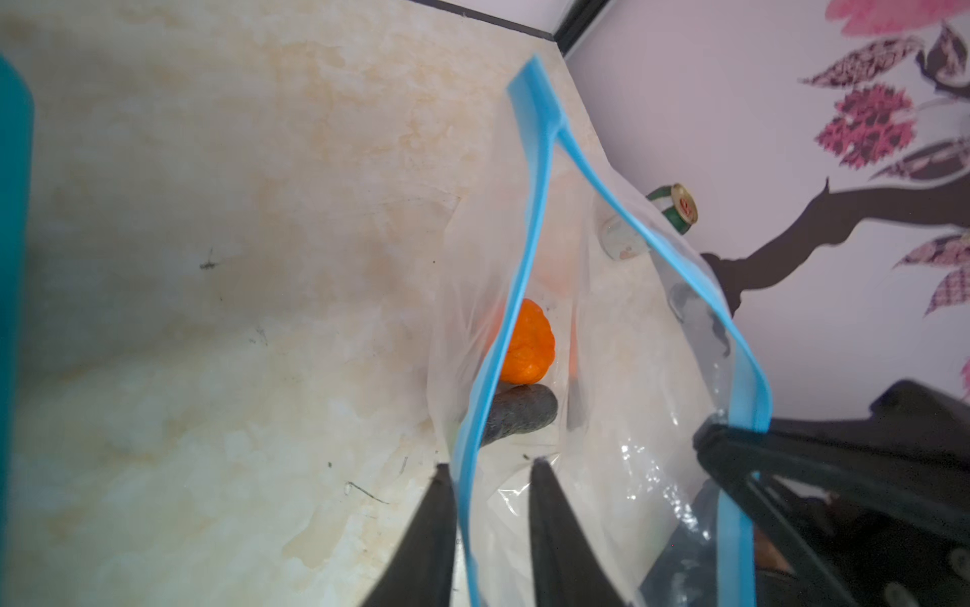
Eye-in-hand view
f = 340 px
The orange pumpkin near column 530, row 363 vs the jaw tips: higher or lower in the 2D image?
Higher.
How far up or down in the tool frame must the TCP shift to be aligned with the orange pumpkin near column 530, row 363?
10.7 centimeters down.
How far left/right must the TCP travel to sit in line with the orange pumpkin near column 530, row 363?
4.0 centimeters right.
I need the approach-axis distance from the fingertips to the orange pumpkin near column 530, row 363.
Roughly 18.6 centimeters.
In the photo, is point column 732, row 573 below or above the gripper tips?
Below.
